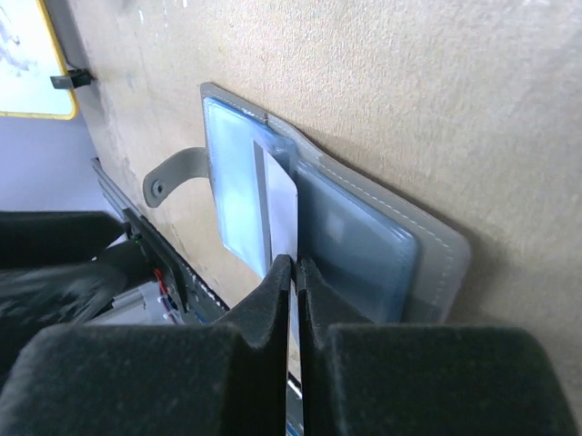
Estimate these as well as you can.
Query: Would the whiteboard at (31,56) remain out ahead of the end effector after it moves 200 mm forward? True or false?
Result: True
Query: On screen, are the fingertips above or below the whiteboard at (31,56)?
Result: Below
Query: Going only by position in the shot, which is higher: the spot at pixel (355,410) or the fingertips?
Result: The fingertips
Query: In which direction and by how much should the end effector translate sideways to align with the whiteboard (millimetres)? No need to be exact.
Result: 294 mm to the left
